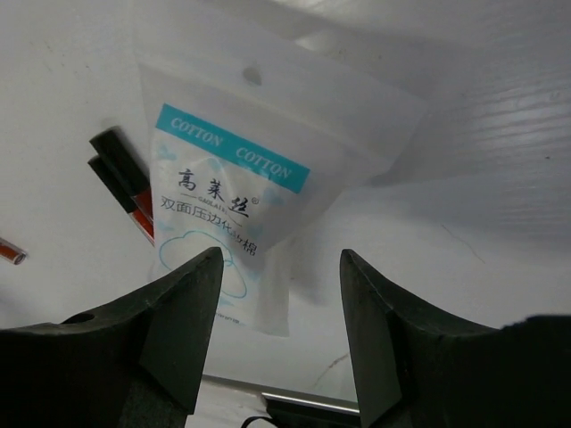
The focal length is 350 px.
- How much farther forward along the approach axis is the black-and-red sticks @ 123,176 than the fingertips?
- approximately 65 millimetres
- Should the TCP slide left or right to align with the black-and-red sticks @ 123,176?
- left
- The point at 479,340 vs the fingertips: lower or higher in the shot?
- lower
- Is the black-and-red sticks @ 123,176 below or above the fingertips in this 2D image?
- above
